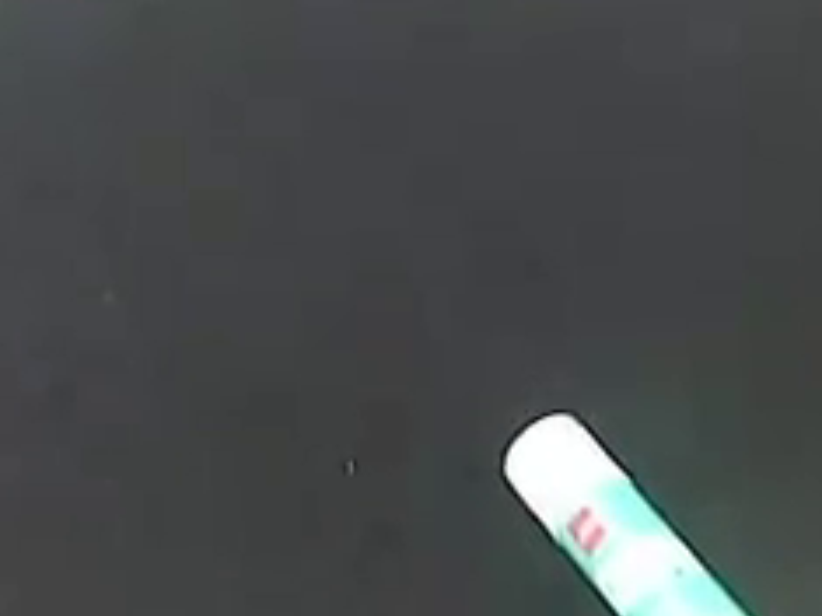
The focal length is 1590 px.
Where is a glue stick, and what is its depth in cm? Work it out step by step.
Position in the image: (648, 586)
Opposite edges: (616, 613), (691, 551)
Apparent span = √((691 − 616)² + (613 − 551)²) = 97 px
Real span ≈ 2.0 cm
Depth = focal length × real span / apparent span = 1590 × 2.0 / 97 = 32.8 cm
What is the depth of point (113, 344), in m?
0.373
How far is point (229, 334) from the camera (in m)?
0.372
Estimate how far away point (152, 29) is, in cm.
44.8
